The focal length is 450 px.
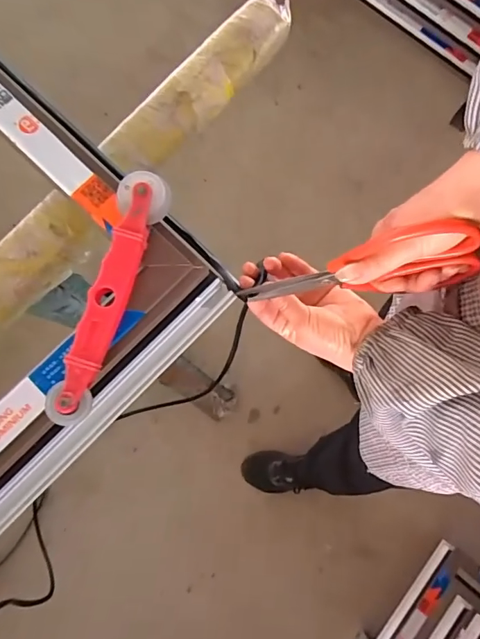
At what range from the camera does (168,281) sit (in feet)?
1.175

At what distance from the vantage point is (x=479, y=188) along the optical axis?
0.299m

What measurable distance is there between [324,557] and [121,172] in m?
1.201

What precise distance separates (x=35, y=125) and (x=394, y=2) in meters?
1.404

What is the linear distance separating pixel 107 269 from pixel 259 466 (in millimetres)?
958

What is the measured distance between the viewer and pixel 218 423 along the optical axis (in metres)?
1.241

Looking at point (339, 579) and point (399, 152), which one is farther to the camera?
point (399, 152)

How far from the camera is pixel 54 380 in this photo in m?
0.337

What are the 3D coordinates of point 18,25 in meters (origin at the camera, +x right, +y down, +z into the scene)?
(-0.728, -0.968, 1.474)

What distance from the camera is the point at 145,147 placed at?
0.464 m

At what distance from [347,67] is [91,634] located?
1.856 m

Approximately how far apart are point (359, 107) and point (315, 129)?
18.2 centimetres

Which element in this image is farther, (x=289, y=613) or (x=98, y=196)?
(x=289, y=613)

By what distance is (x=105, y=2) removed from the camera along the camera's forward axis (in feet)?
5.086

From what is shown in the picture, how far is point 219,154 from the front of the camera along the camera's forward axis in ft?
4.599

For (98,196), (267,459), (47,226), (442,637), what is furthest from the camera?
(267,459)

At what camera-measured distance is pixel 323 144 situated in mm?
1511

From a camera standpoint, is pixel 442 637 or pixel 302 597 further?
pixel 302 597

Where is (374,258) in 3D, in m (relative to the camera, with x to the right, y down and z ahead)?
(0.099, -0.045, 0.330)

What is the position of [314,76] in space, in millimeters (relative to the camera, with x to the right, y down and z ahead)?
(250, -816, 1505)

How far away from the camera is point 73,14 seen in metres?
1.532

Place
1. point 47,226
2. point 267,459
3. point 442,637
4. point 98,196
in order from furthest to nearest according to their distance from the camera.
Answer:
point 267,459, point 442,637, point 47,226, point 98,196

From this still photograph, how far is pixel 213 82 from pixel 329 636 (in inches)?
52.40
